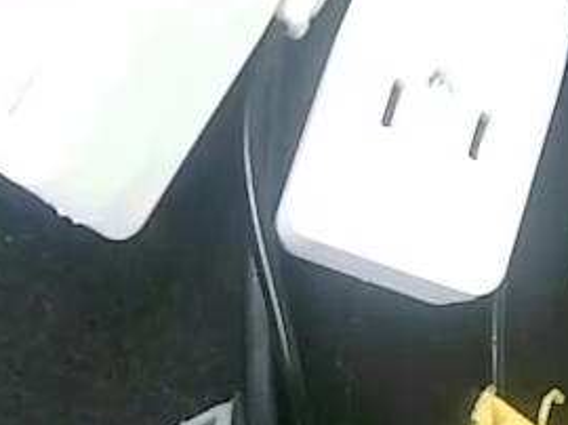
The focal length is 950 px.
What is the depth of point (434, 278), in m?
0.12
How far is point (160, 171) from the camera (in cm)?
12.1
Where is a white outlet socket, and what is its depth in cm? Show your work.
Pixel: (430, 91)
Opposite edges: (333, 45), (550, 118)
Size in the image = √((550 - 333)² + (118 - 45)²) = 229 px
True size ≈ 3.1 cm
Depth = focal length · true size / size in the image = 950 · 3.1 / 229 = 12.9 cm
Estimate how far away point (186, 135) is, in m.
0.12
